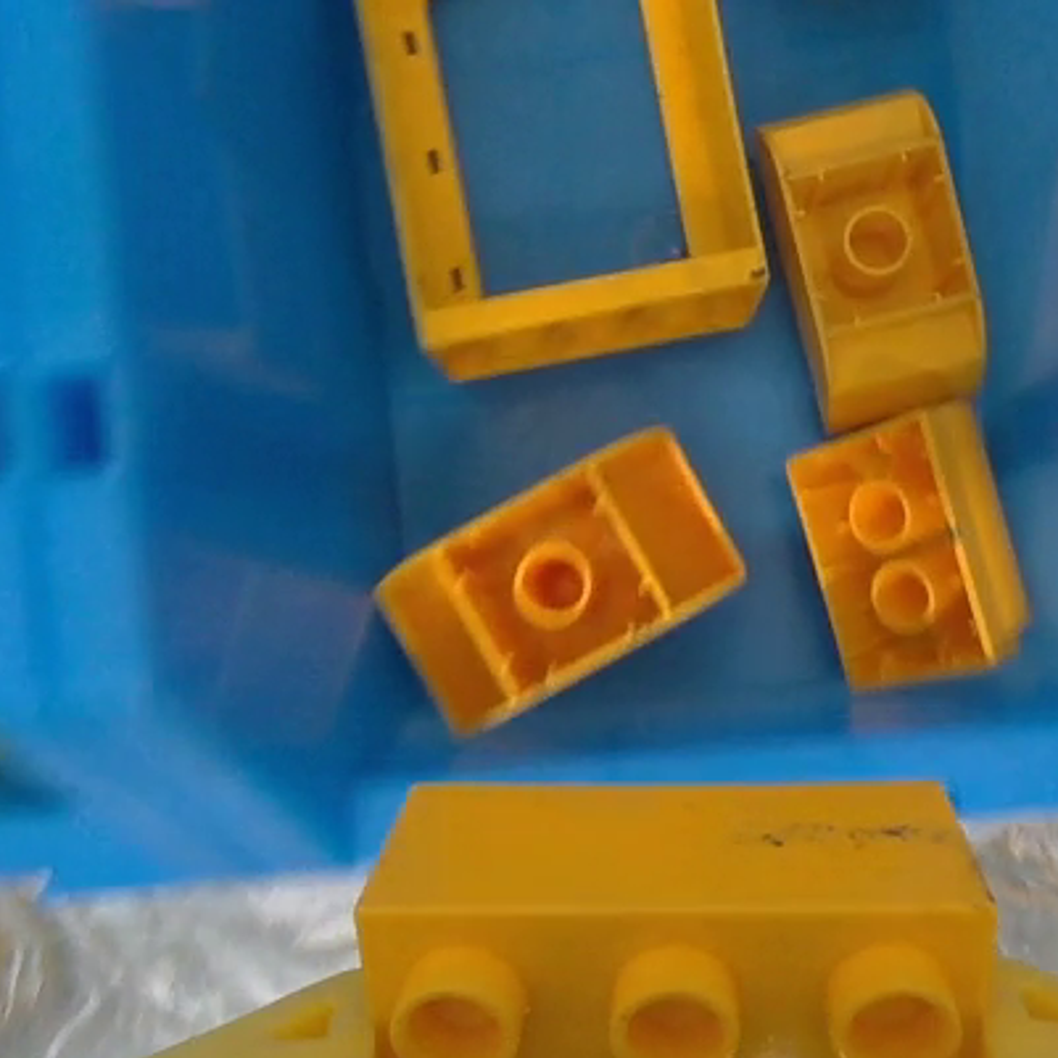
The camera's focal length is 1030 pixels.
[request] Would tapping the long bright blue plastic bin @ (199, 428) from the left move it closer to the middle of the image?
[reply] Yes.
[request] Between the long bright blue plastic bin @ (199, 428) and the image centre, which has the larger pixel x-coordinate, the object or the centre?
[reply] The centre.
